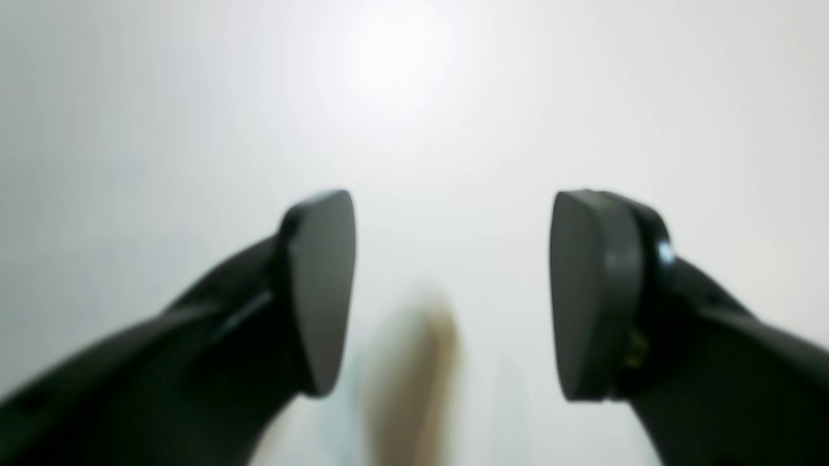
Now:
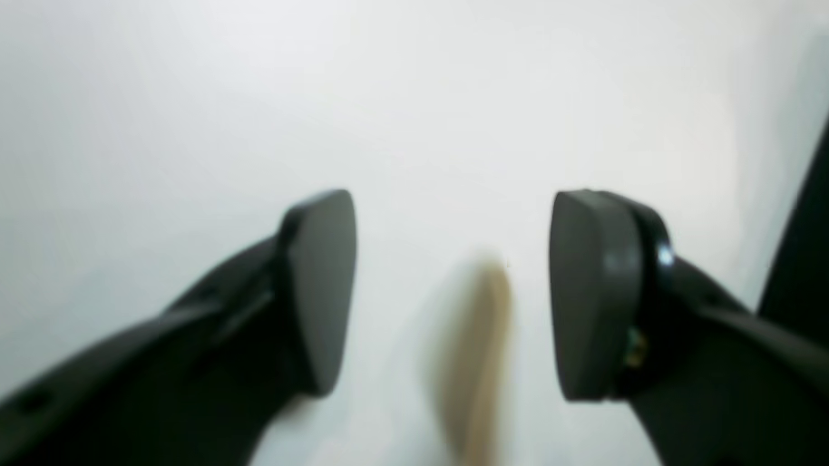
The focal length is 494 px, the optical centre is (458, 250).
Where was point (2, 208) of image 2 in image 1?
[426, 316]
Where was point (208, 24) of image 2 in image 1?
[538, 217]
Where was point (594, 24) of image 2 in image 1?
[756, 221]
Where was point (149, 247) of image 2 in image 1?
[491, 347]
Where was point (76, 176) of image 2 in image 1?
[463, 301]
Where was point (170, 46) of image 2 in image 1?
[517, 229]
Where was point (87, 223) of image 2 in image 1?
[464, 329]
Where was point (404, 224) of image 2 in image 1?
hidden
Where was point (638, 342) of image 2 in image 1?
on the gripper
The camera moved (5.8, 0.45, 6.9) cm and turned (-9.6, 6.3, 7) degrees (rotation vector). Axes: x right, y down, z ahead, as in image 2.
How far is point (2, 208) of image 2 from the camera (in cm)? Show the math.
Same point in image 1: (426, 316)
Lens distortion: small
With the camera's turn undone = (426, 316) rotated by (9.6, -6.3, -7) degrees = (375, 240)
Shift in x = 375 - 2 = 373 px
Pixels from centre = 375 - 458 = -83 px
Depth = (focal length · move right - pixels from centre · move ahead) / shift = (494 · 5.8 - (-83) · 6.9) / 373 = (2865.2 - (-572.7)) / 373 = 3437.9 / 373 = 9.2 cm
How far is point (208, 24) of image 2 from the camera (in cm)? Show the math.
Same point in image 1: (538, 217)
Lens distortion: small
With the camera's turn undone = (538, 217) rotated by (9.6, -6.3, -7) degrees = (475, 127)
Shift in x = 475 - 208 = 267 px
Pixels from centre = 475 - 458 = 17 px
Depth = (focal length · move right - pixels from centre · move ahead) / shift = (494 · 5.8 - 17 · 6.9) / 267 = (2865.2 - 117.3) / 267 = 2747.9 / 267 = 10.3 cm
